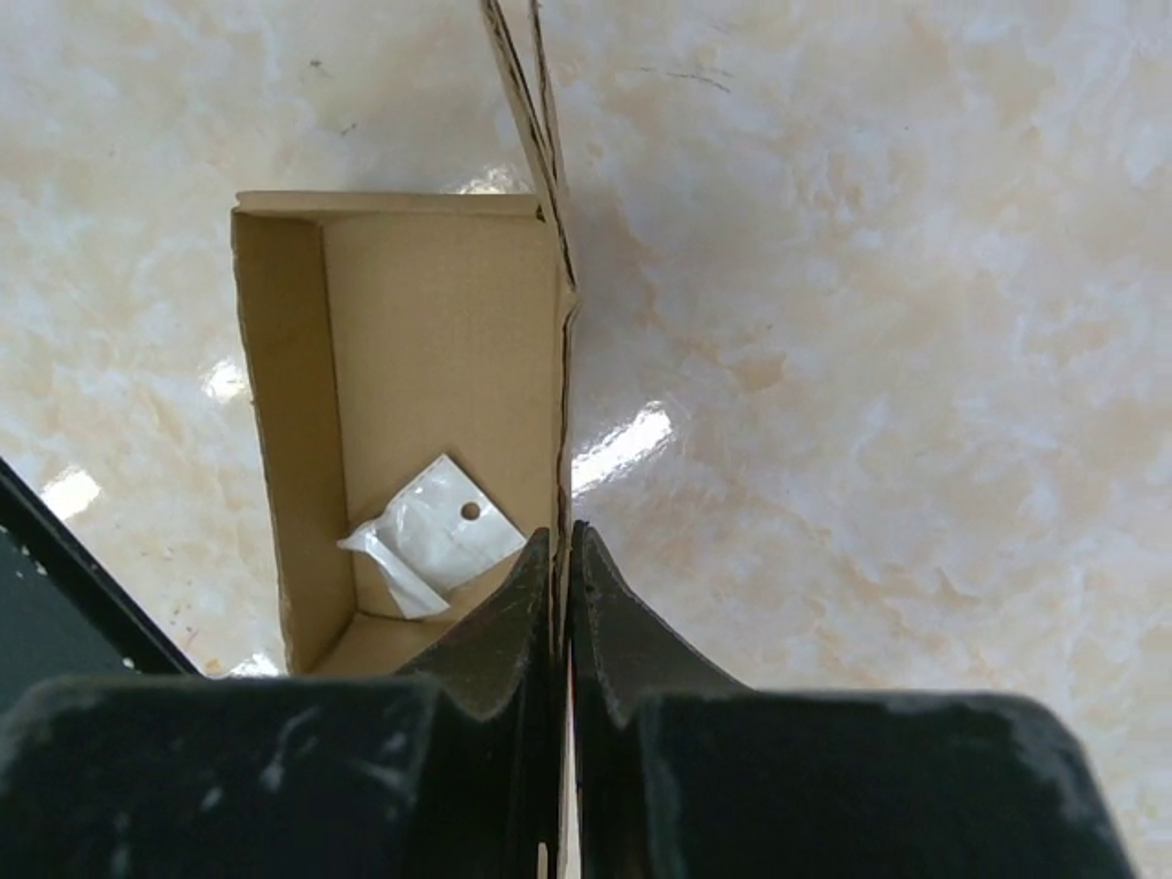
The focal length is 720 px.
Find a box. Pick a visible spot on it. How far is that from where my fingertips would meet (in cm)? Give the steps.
Where the fingertips would meet: pixel (567, 543), depth: about 14.9 cm
Box: pixel (405, 319), depth: about 26.8 cm
Forward = object depth - fingertip depth = 26.8 - 14.9 = 11.9 cm
Right of the fingertips: about -6.4 cm
Down from the fingertips: about -6.7 cm
Total distance = sqrt(forward^2 + right^2 + down^2) = sqrt(11.9^2 + (-6.4)^2 + (-6.7)^2) = 15.1 cm
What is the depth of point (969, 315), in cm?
28.9
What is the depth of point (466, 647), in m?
0.085
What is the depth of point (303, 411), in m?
0.256
